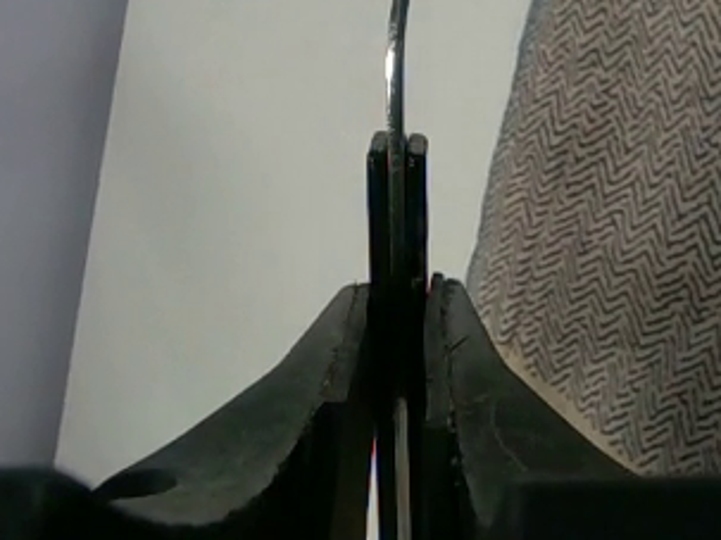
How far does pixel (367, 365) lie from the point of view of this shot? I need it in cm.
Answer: Pixel (367, 365) sits about 13.3 centimetres away.
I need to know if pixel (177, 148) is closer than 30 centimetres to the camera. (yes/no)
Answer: No.
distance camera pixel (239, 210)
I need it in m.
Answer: Maybe 0.348 metres.
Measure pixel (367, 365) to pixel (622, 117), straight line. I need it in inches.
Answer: About 3.1 inches apart.
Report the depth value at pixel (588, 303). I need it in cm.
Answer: Close to 18.3 centimetres.
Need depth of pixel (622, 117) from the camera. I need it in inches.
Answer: Pixel (622, 117) sits about 6.9 inches away.
